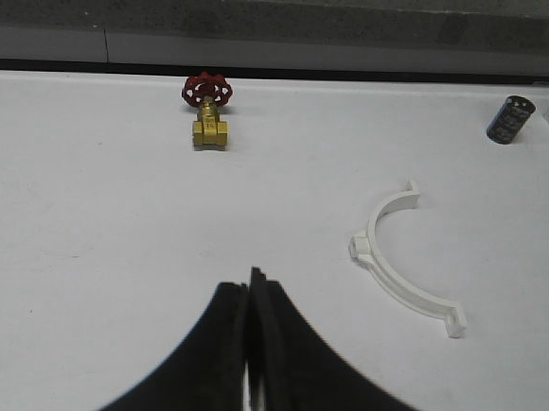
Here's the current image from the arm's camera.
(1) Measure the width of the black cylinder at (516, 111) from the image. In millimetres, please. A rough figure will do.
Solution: 28
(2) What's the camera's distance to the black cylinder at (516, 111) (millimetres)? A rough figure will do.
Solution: 489
